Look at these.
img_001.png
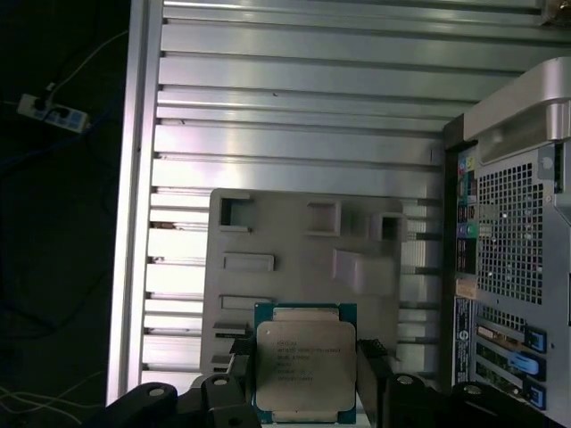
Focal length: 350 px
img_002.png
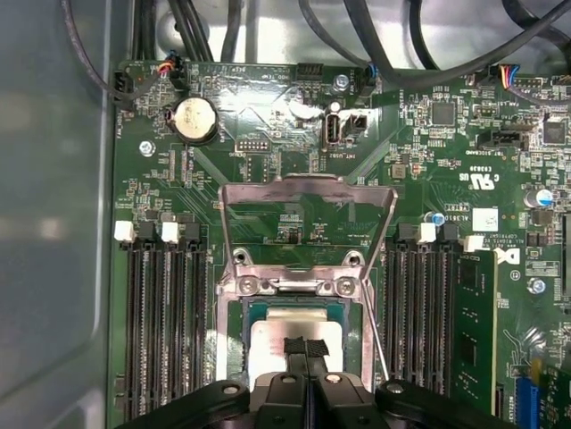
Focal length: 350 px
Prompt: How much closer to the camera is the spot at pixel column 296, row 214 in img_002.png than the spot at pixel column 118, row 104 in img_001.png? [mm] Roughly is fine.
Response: 1054 mm

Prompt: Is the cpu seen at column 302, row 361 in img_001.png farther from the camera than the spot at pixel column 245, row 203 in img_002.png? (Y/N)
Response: N

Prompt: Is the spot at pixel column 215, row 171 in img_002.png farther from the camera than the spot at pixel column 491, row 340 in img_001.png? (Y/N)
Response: N

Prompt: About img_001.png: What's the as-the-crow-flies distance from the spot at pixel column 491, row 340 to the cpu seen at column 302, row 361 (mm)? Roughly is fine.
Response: 287 mm

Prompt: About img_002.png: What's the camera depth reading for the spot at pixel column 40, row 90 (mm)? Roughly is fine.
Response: 121 mm

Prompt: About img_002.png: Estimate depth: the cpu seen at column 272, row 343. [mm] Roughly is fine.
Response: 165 mm

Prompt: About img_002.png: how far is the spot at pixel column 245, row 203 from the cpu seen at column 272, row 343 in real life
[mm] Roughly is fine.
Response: 68 mm

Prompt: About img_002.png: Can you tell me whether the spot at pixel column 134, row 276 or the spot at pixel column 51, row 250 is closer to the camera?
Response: the spot at pixel column 51, row 250

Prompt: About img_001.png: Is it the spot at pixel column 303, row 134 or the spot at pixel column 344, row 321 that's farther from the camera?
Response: the spot at pixel column 303, row 134

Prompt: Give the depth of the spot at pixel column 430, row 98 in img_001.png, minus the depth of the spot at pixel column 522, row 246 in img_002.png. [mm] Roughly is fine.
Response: 236 mm

